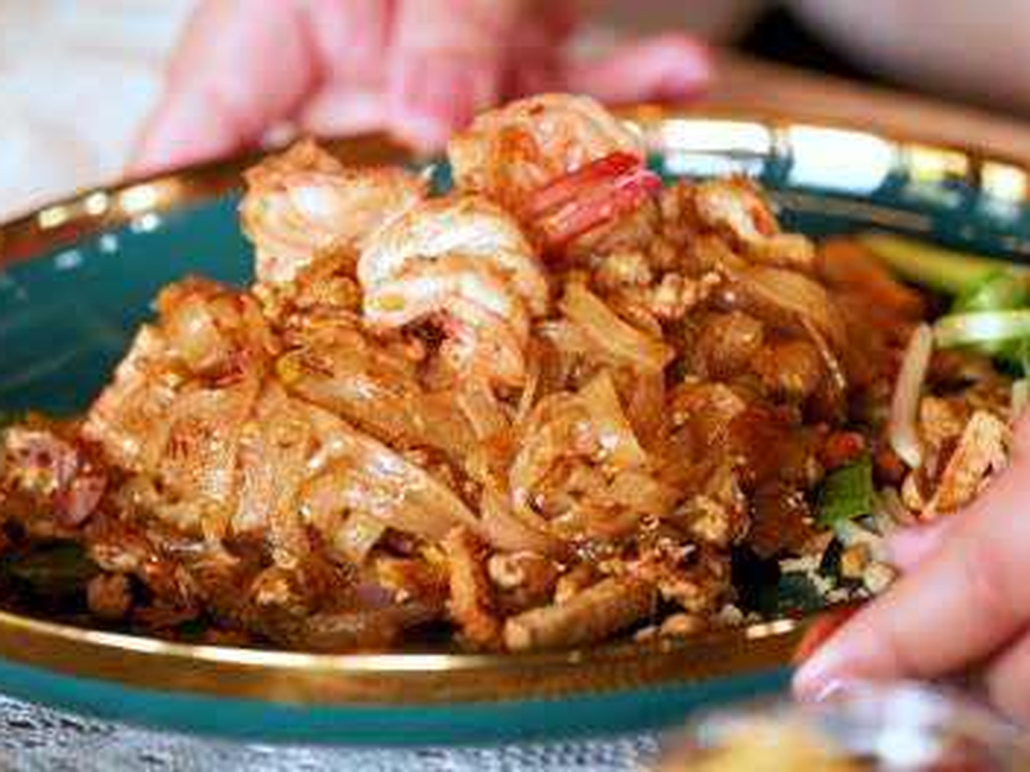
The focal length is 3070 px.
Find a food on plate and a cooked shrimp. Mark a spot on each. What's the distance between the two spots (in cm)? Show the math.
Food on plate: at (501, 410), depth ≈ 52.0 cm
Cooked shrimp: at (554, 165), depth ≈ 54.1 cm
Offset in the image plane ≈ 4.4 cm
Depth offset = 54.1 - 52.0 = 2.1 cm
Total distance = √(offset in the image plane² + depth offset²) = √(4.4² + 2.1²) = 4.9 cm
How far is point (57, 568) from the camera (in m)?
0.526
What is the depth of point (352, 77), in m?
0.718
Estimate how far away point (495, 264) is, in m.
0.515
